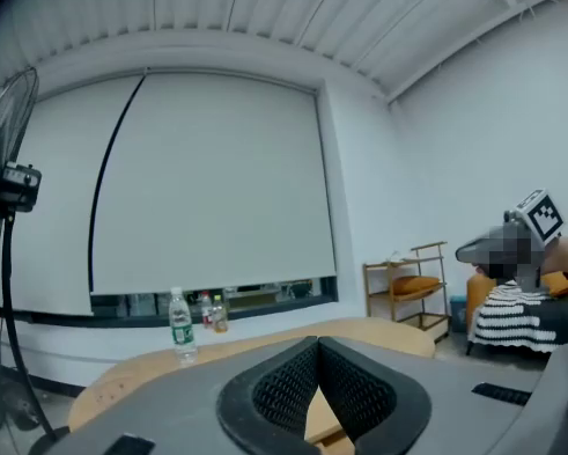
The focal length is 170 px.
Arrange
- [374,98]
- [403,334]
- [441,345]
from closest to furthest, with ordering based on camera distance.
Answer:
[403,334]
[441,345]
[374,98]

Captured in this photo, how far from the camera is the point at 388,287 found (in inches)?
46.70

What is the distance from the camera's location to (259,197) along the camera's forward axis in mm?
1267

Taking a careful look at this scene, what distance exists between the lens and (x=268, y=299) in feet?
4.089

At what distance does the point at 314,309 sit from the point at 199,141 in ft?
4.938

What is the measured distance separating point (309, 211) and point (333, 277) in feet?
1.866

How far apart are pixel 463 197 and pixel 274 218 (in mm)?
1694

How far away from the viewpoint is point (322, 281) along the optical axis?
140.6 cm

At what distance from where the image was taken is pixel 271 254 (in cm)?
119.5

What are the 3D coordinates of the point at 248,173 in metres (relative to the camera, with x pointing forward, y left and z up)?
(1.284, 0.266, 0.400)

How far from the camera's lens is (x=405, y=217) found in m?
1.413

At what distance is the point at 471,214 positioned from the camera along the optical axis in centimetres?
102.3

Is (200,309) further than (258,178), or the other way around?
(258,178)

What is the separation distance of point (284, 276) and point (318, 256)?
31.3 cm

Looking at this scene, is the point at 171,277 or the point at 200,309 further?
the point at 200,309

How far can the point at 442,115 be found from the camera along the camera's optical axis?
123.6cm

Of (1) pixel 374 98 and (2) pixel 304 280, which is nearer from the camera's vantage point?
(2) pixel 304 280

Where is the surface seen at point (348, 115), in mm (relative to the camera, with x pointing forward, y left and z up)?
(1509, -588, 1117)

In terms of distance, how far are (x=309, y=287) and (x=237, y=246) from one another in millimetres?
668

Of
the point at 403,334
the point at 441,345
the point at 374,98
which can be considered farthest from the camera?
the point at 374,98

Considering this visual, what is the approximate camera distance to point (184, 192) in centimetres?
111.6

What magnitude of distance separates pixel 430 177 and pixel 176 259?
231.9cm

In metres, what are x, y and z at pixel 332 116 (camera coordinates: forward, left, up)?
(1.428, -0.402, 1.016)
